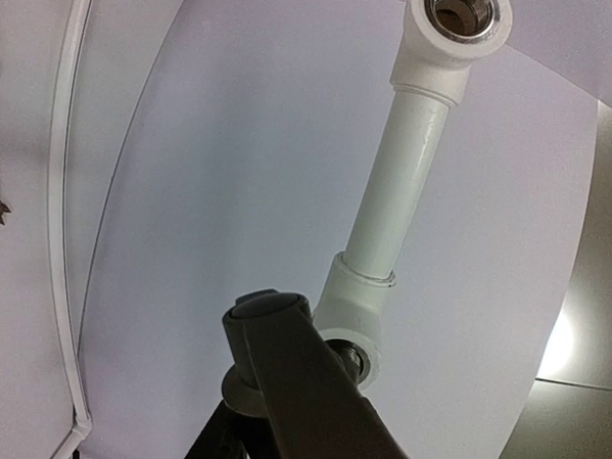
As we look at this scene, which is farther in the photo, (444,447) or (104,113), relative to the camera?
(444,447)

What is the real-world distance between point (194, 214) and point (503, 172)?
1.864 feet

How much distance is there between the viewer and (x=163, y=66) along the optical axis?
572 millimetres

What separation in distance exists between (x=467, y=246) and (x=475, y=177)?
12.8cm

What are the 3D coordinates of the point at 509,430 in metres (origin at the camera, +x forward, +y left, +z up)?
(0.598, -0.453, -0.441)

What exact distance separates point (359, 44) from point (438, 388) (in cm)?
66.1

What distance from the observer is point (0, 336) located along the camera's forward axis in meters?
0.328

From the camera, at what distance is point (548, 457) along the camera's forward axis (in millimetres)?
621

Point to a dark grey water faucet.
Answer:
(274, 332)

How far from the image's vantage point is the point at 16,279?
35.3 cm

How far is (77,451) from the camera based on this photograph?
58.1 cm

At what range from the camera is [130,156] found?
573 millimetres

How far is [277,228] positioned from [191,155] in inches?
7.70

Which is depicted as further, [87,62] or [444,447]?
[444,447]

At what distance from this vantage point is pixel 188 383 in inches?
22.96

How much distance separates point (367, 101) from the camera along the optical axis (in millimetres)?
581

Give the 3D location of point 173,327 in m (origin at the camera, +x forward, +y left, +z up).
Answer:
(0.581, 0.237, -0.175)

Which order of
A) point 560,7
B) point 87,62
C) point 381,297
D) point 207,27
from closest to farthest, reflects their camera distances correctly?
point 381,297
point 87,62
point 560,7
point 207,27
